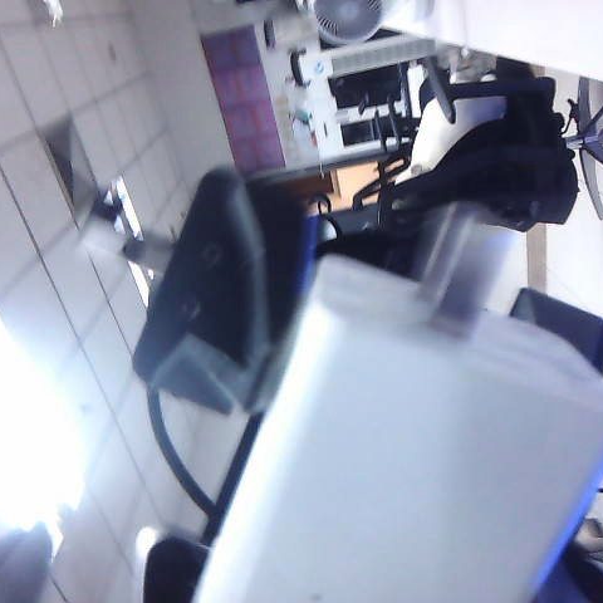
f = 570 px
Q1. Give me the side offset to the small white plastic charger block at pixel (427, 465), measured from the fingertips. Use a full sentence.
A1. The sideways correction needed to align the end effector with the small white plastic charger block at pixel (427, 465) is 0.8 in right.

